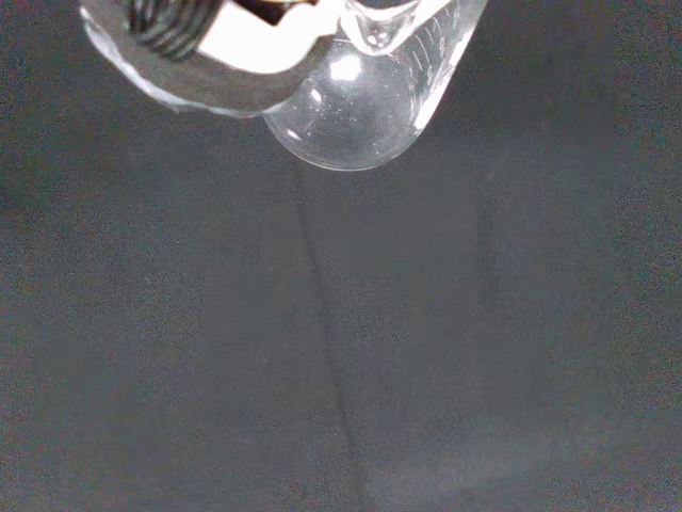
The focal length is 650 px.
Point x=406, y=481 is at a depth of 329 mm.
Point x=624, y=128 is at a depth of 428 mm.
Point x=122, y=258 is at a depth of 356 mm.
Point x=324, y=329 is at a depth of 354 mm.
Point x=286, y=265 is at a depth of 365 mm.
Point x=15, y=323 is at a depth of 336 mm.
